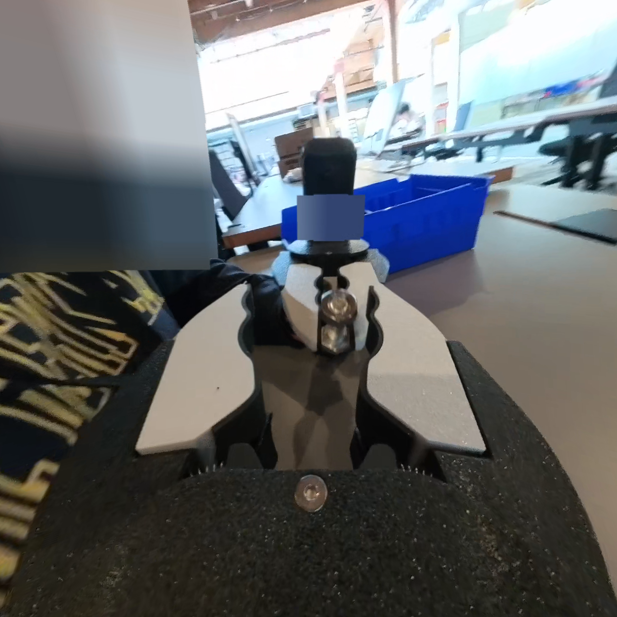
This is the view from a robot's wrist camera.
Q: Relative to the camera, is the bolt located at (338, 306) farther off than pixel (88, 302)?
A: No
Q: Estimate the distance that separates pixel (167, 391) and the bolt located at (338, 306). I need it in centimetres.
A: 8.4 centimetres
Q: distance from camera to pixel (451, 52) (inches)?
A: 188.4 inches
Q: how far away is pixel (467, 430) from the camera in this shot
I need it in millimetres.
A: 62 millimetres
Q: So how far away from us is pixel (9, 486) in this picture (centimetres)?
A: 11.3 centimetres
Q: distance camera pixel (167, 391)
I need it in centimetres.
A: 7.2 centimetres
